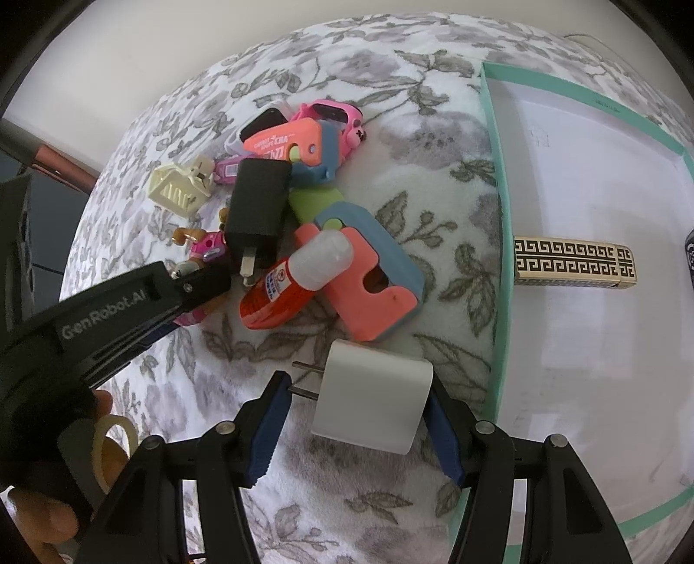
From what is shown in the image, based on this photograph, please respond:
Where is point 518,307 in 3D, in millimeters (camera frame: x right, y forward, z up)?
(82, 113, -1)

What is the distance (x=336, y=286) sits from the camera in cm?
12.2

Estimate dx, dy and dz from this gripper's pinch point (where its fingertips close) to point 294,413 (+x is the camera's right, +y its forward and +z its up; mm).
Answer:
(-33, 8, -23)

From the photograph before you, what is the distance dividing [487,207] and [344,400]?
0.124 metres

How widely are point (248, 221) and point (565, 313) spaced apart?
0.545ft

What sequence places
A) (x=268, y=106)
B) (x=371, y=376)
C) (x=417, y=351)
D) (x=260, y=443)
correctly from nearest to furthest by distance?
(x=260, y=443), (x=371, y=376), (x=417, y=351), (x=268, y=106)

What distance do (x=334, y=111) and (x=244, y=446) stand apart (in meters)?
0.202

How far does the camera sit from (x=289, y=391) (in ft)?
0.381

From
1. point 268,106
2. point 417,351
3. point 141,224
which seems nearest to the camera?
point 417,351

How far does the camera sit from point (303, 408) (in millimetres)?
137

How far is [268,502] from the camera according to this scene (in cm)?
13.1

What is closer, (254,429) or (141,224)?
(254,429)

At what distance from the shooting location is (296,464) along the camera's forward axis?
0.431ft

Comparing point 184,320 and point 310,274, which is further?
point 184,320

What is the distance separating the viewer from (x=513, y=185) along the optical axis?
12.2 cm

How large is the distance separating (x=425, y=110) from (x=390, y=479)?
0.769 ft

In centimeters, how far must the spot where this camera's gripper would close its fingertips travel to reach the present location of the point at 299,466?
6.3

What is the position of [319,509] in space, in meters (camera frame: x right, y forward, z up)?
(-0.019, 0.122, -0.119)

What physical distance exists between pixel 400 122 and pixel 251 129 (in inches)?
4.27

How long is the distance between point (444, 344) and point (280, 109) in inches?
7.75

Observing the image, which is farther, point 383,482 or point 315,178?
point 315,178

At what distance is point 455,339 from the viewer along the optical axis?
0.401 feet

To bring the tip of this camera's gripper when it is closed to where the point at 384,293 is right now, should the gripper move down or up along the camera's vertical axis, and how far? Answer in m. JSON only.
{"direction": "up", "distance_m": 0.042}

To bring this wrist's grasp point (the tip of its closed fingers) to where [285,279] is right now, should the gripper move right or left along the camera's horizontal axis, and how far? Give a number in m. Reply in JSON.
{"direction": "left", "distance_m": 0.030}

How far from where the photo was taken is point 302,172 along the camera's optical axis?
137 mm

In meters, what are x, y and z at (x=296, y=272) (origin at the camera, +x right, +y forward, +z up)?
(-0.023, 0.109, 0.014)

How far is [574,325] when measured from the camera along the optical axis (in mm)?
101
